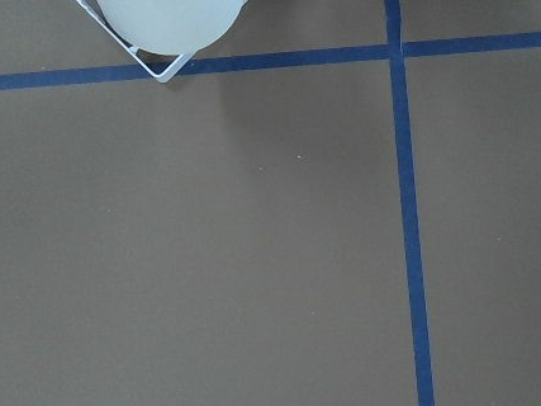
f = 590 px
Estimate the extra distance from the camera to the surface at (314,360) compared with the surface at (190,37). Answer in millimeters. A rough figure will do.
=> 88
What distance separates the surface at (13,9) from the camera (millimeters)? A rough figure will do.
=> 389
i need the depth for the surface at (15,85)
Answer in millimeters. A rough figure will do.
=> 386
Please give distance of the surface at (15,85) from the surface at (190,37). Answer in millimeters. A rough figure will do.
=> 164
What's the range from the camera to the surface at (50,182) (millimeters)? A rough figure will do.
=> 382
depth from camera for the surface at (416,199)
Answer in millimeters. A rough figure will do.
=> 373
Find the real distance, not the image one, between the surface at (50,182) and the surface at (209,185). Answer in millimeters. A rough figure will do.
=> 103
